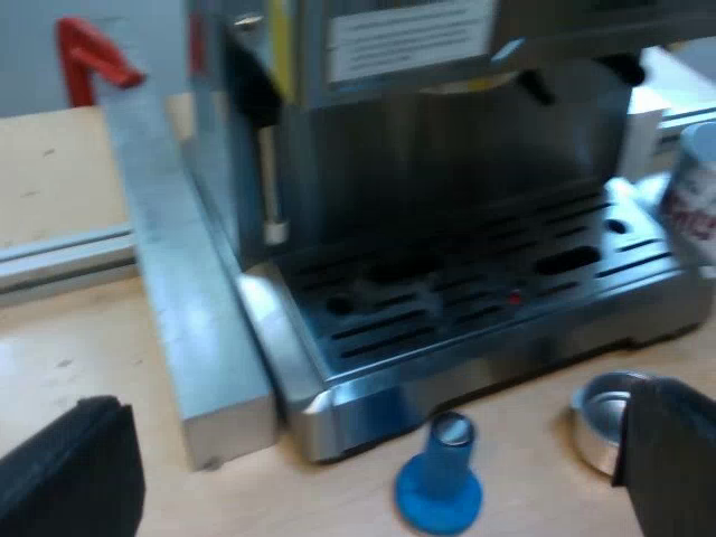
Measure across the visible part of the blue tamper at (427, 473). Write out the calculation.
Physical size ~ 4.6 cm
Edges: (397, 473), (473, 473)
Size in pixels = 473 - 397 = 76 px
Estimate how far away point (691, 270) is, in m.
0.473
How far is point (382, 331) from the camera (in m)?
0.418
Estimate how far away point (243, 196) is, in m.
0.424
